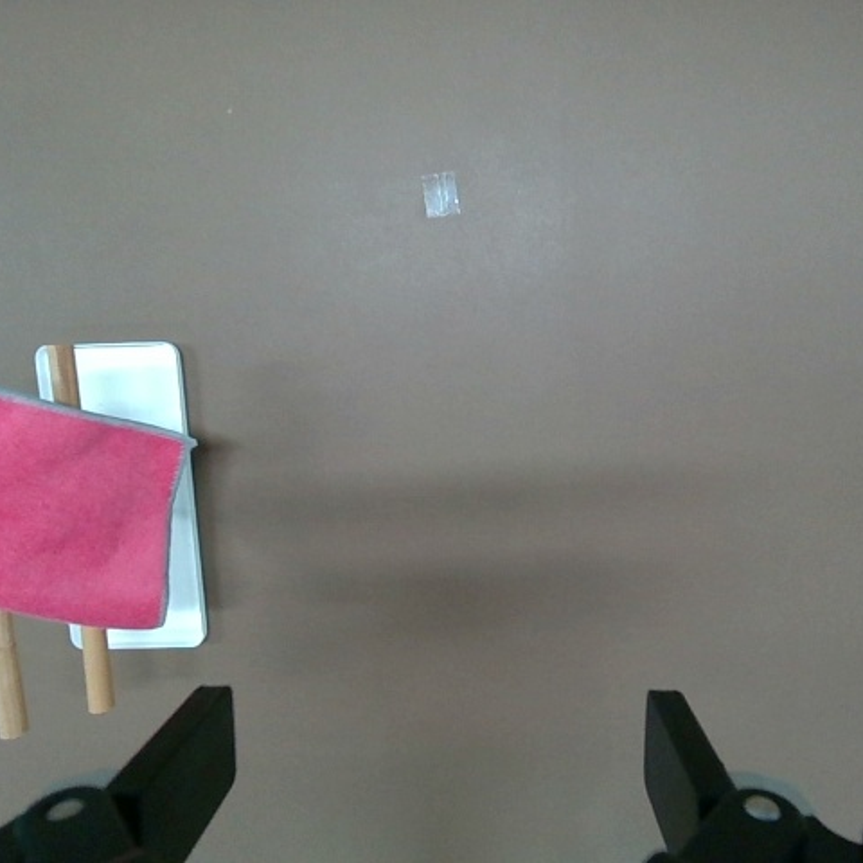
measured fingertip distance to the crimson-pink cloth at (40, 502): 35.2 cm
